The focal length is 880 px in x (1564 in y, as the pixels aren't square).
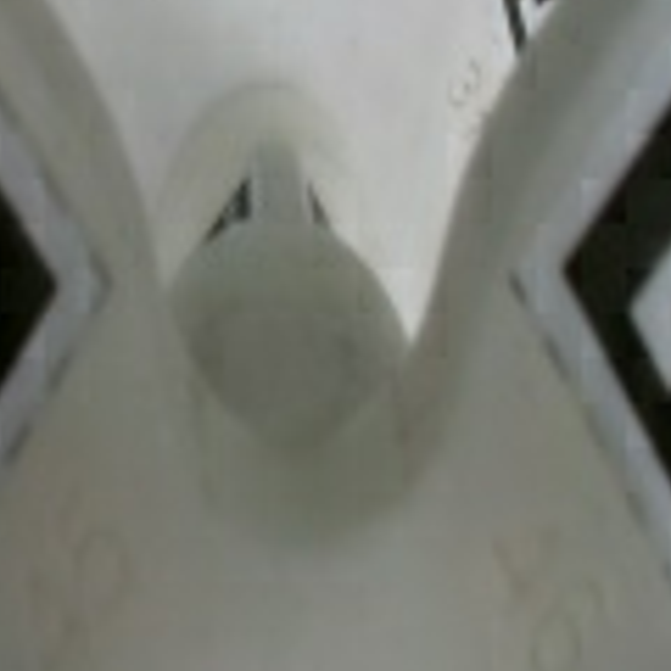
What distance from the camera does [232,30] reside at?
0.524 feet

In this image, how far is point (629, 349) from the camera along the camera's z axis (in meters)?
0.065

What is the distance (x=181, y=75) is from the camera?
0.160 m

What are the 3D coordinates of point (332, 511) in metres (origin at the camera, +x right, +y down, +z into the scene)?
(0.000, 0.008, 0.068)

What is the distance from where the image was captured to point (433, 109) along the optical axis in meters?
0.167

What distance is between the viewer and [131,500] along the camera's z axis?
0.064 metres

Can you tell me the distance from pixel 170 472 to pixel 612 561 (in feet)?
0.108

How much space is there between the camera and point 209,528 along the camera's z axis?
0.065 metres

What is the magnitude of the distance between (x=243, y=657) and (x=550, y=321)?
26 millimetres

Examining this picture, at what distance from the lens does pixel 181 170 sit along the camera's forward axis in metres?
0.158

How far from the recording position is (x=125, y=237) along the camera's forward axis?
0.061 meters

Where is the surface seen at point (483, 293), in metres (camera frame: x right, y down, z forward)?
(0.010, -0.002, 0.063)

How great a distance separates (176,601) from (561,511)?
2.9 centimetres

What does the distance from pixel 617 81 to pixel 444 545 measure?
0.072 ft

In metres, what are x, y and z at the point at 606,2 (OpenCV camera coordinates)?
(0.018, -0.013, 0.063)

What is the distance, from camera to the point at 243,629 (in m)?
0.067

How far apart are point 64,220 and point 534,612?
0.038 metres
